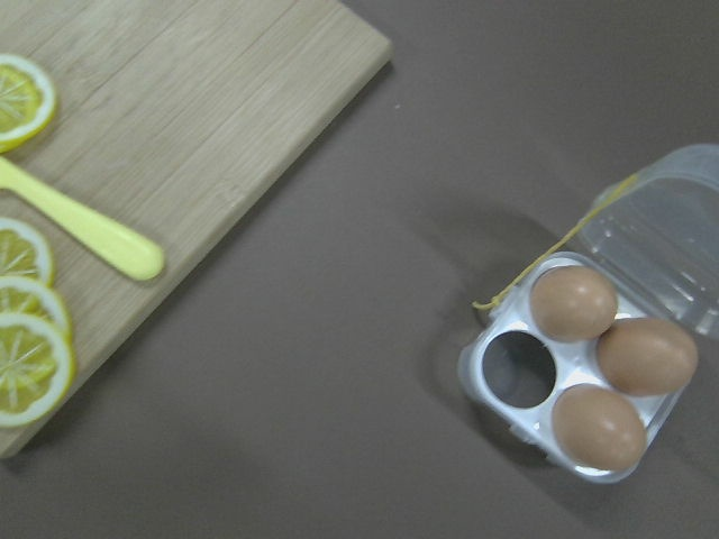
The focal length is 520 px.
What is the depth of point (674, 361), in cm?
25.8
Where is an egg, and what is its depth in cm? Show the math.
Pixel: (598, 426)
Edge pixels: (587, 465), (611, 390)
Apparent span = √((611 - 587)² + (465 - 390)²) = 79 px
Actual span ≈ 4.0 cm
Depth = focal length · actual span / apparent span = 520 · 4.0 / 79 = 26.3 cm
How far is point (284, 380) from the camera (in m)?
0.299
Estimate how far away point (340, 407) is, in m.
0.298
